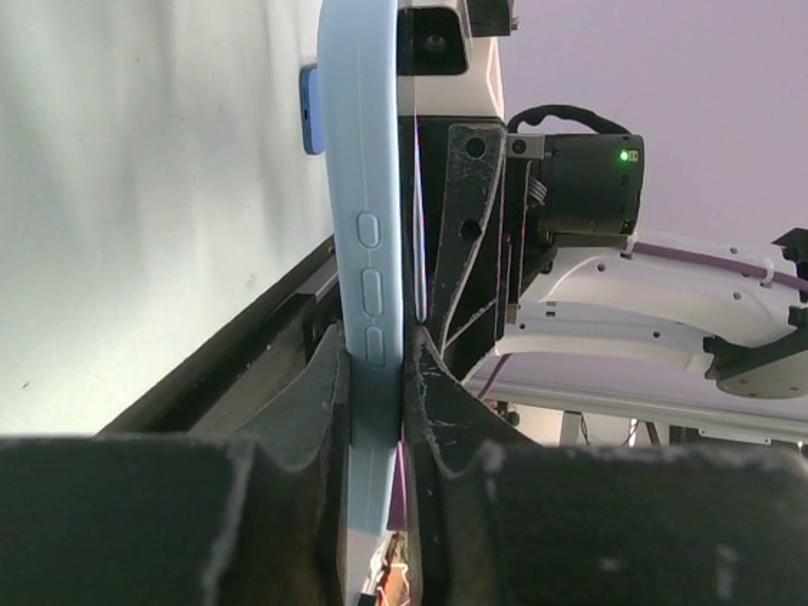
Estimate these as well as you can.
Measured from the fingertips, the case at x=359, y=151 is 63 millimetres away.
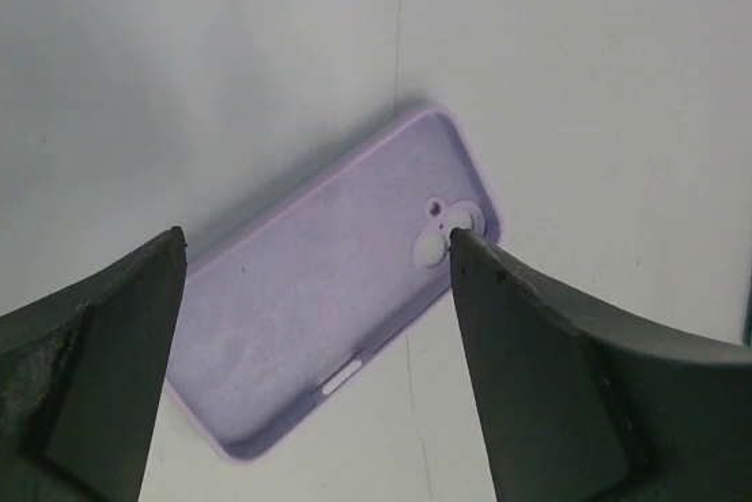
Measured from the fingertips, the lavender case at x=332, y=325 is 72 millimetres away.
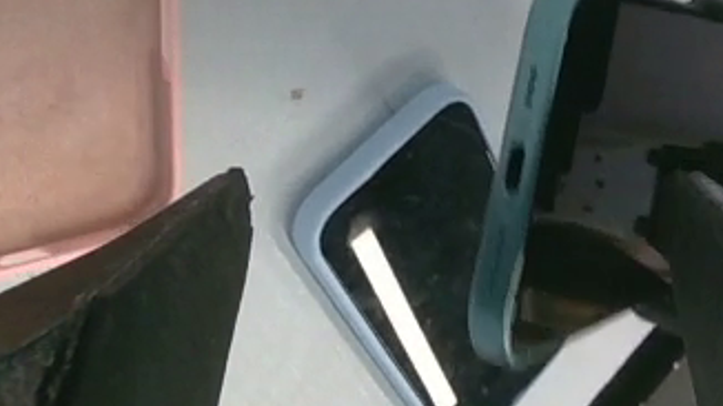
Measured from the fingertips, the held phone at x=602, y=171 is 27 millimetres away.
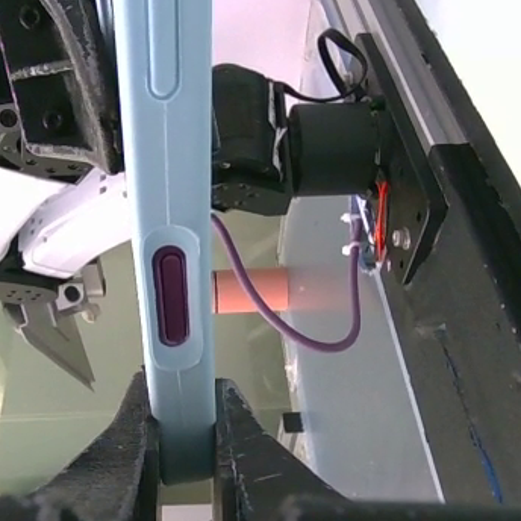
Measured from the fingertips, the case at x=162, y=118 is 78 millimetres away.
